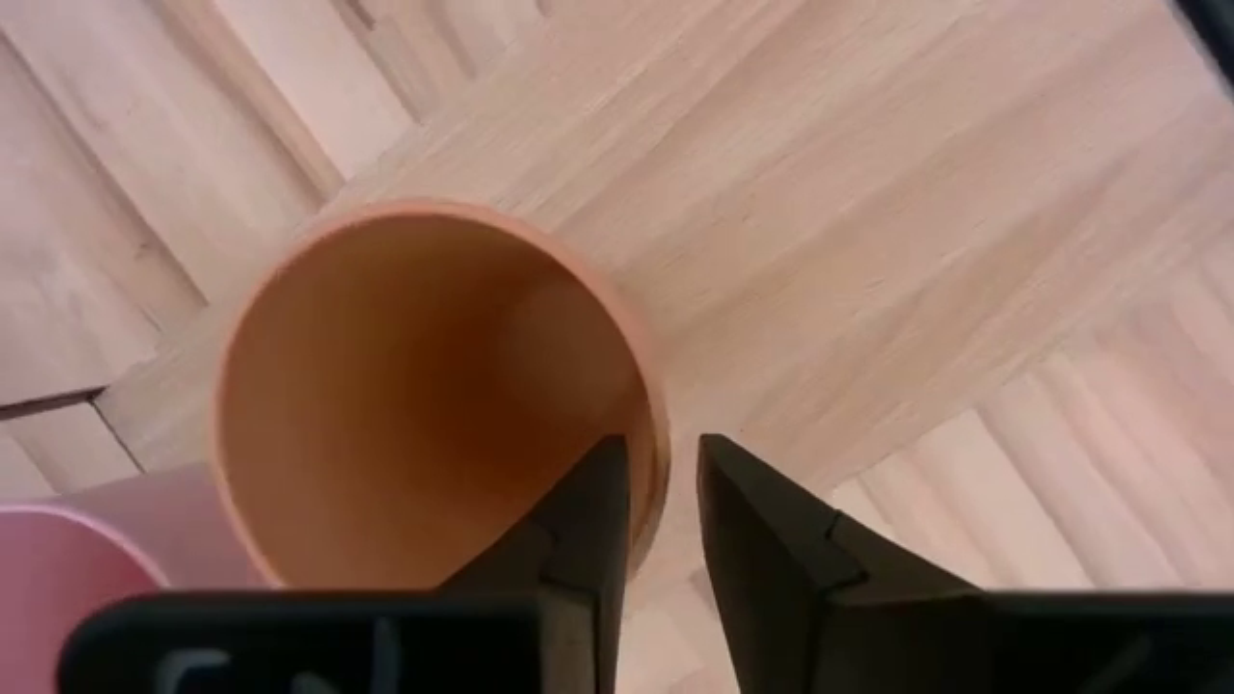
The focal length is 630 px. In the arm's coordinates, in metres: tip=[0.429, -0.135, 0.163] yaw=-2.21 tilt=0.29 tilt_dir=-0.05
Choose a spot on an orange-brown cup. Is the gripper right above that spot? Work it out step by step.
Orange-brown cup: pixel (434, 394)
Spot straight below the gripper: (699, 366)
Gap right in the picture ≈ -0.071 m
Gap up in the picture ≈ 0.000 m
Picture right, in the arm's axes = (cos(yaw), sin(yaw)) = (cos(-2.21), sin(-2.21)) = (-0.597, -0.803)
Picture up, in the arm's axes = (-sin(yaw), cos(yaw)) = (0.803, -0.597)
Move = gap right × picture right + gap up × picture up = -0.071 × (-0.597, -0.803) + 0.000 × (0.803, -0.597) = (0.042, 0.057) m
New position = tip + move = (0.429, -0.135) + (0.042, 0.057) = (0.471, -0.078) m
Length of the move = √(0.042² + 0.057²) = 0.071 m
Lined up (within 0.02 m)? 0.071 ≥ 0.02, so no
